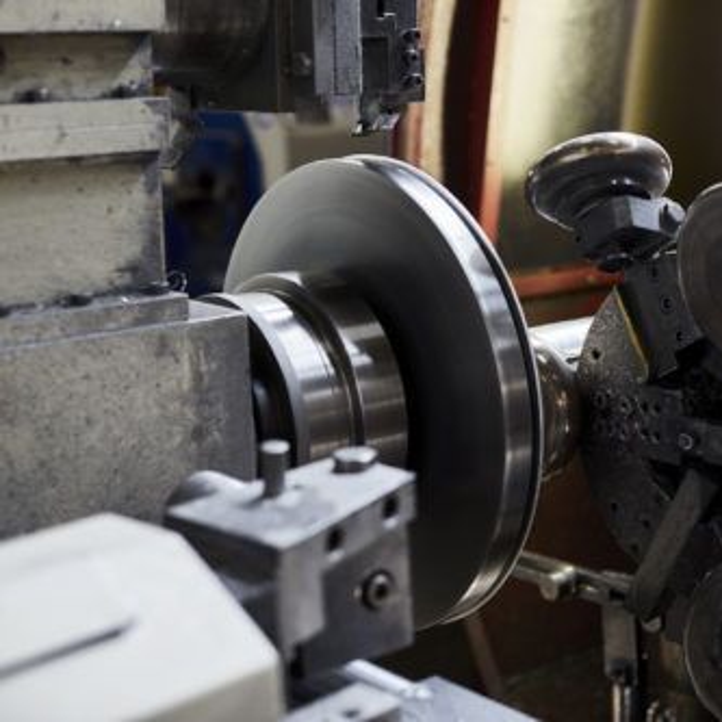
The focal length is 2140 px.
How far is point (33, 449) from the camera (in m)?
1.91
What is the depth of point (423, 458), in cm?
223.9
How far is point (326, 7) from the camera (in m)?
2.23
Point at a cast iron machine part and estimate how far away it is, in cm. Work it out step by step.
Pixel: (406, 361)
Edges: (298, 170), (514, 560)
Size in pixels = sqrt((514 - 298)^2 + (560 - 170)^2) = 446 px
Real size: about 46.0 cm
Depth = focal length * real size / size in pixels = 2140 * 46.0 / 446 = 220.7 cm
